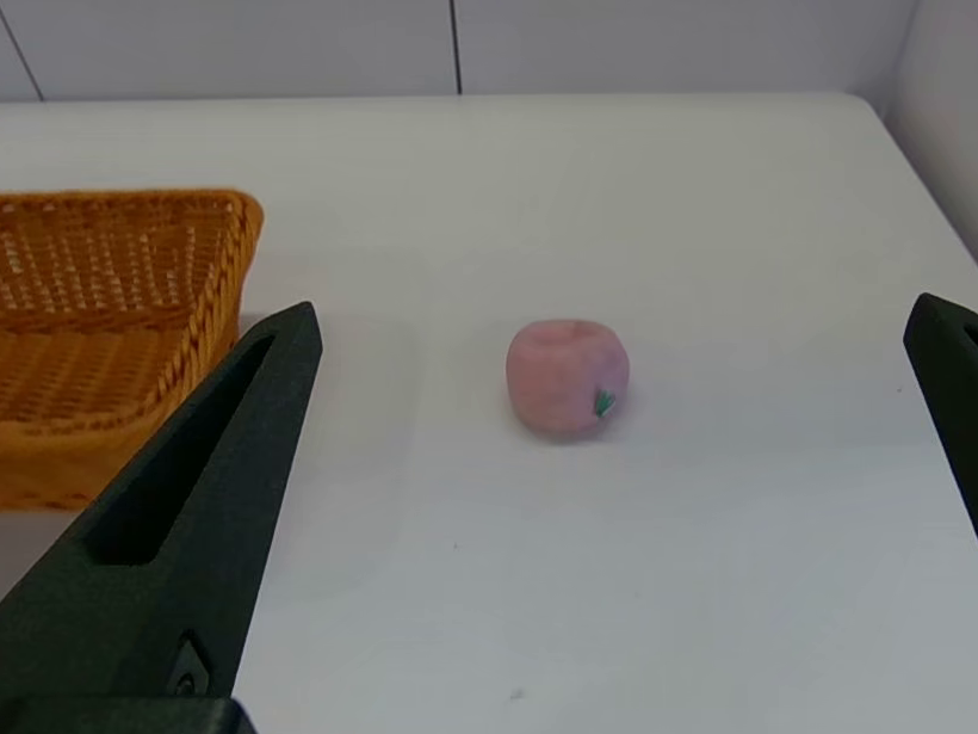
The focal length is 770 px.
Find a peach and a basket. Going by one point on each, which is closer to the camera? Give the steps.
Peach: at (568, 361), depth: about 36.9 cm
Basket: at (6, 322), depth: about 47.4 cm
Comparison: 36.9 < 47.4
Closer to the camera: peach
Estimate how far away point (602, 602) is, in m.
0.33
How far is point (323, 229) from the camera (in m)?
0.55
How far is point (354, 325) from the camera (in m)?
0.47
